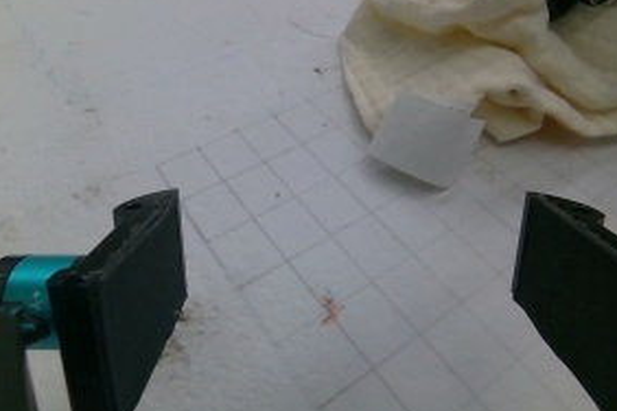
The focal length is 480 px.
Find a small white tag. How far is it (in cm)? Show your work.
Position in the image: (425, 141)
Edges: (386, 115), (469, 155)
Apparent span = √((469 - 386)² + (155 - 115)²) = 92 px
Real span ≈ 3.7 cm
Depth = focal length · real span / apparent span = 480 · 3.7 / 92 = 19.3 cm
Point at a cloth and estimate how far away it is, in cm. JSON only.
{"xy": [460, 44], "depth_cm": 22.6}
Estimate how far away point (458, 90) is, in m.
0.21
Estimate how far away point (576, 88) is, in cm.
21.2
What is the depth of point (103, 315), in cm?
6.9
